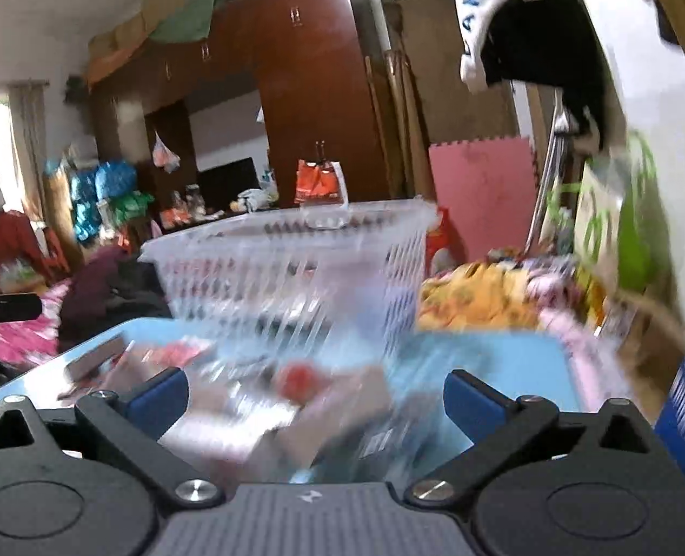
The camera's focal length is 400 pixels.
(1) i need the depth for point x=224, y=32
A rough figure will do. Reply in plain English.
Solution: Approximately 2.5 m.
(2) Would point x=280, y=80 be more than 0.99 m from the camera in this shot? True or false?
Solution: true
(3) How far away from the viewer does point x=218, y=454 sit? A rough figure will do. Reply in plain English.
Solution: Depth: 0.2 m.
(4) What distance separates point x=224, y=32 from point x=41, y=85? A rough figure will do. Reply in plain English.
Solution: Approximately 2.2 m.
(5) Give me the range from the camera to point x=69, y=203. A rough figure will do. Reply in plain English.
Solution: Close to 3.0 m.
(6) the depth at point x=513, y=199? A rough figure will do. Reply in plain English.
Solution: 2.5 m, roughly.
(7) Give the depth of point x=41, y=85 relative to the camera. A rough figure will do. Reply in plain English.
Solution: Maybe 2.8 m.
